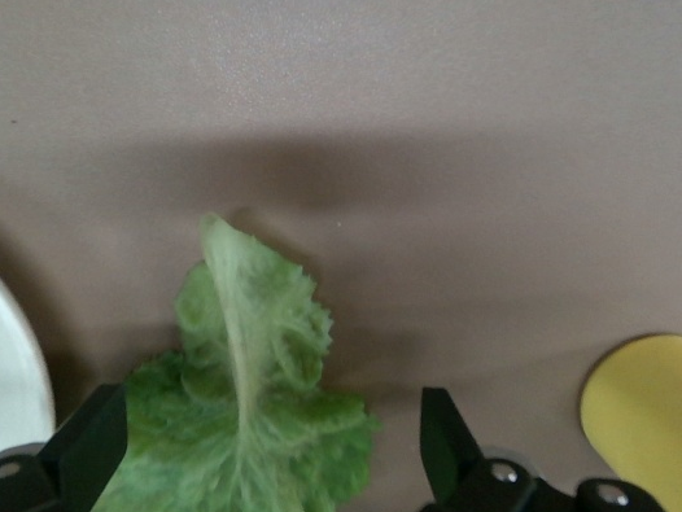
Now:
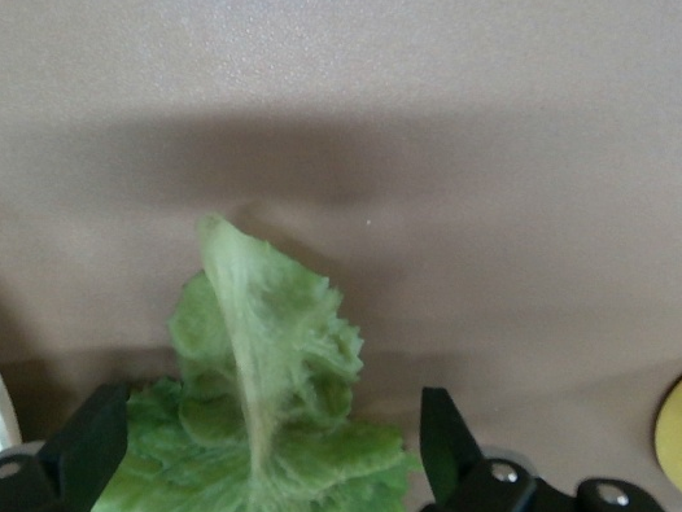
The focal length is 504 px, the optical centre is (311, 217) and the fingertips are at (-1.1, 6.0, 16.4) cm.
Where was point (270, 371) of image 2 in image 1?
[254, 341]
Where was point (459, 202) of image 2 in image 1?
[421, 209]
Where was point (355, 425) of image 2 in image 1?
[327, 394]
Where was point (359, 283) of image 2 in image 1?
[331, 273]
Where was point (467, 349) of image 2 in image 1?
[423, 330]
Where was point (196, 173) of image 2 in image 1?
[200, 182]
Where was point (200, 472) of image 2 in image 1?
[197, 429]
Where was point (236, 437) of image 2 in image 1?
[227, 398]
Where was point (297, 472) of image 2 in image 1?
[277, 427]
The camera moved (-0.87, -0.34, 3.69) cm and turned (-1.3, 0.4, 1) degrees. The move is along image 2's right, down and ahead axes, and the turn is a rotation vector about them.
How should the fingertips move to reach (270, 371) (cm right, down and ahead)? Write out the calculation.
Same point in image 1: (254, 341)
Lens distortion: small
Corrected for the turn = (254, 341) rotated by (1.3, -0.4, -1) degrees = (253, 330)
Disparity in y = 330 - 371 = -41 px
Pixels from centre = 330 - 217 = 113 px
Depth = (focal length * move down - pixels from centre * move ahead) / disparity = (504 * (-0.34) - 113 * 3.69) / (-41) = (-171.36 - 416.97) / (-41) = -588.33 / (-41) = 14.3 cm
Right of the camera = (x - centre x) * depth / focal length = (270 - 311) * 14.3 / 504 = -1.2 cm
Down from the camera = (y - centre y) * depth / focal length = (371 - 217) * 14.3 / 504 = 4.4 cm
From the fingertips = (right, down, depth) - fingertips = (-1.2, 4.4, 14.3) - (-1.1, 6.0, 16.4) = (-0.1, -1.6, -2.1) cm
Between the fingers? maybe
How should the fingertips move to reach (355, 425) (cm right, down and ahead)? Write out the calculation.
Same point in image 1: (327, 394)
Lens distortion: small
Corrected for the turn = (327, 394) rotated by (1.3, -0.4, -1) degrees = (326, 381)
Disparity in y = 381 - 425 = -44 px
Pixels from centre = 381 - 217 = 164 px
Depth = (focal length * move down - pixels from centre * move ahead) / disparity = (504 * (-0.34) - 164 * 3.69) / (-44) = (-171.36 - 605.16) / (-44) = -776.52 / (-44) = 17.6 cm
Right of the camera = (x - centre x) * depth / focal length = (355 - 311) * 17.6 / 504 = 1.5 cm
Down from the camera = (y - centre y) * depth / focal length = (425 - 217) * 17.6 / 504 = 7.3 cm
From the fingertips = (right, down, depth) - fingertips = (1.5, 7.3, 17.6) - (-1.1, 6.0, 16.4) = (2.6, 1.3, 1.2) cm
Between the fingers? maybe
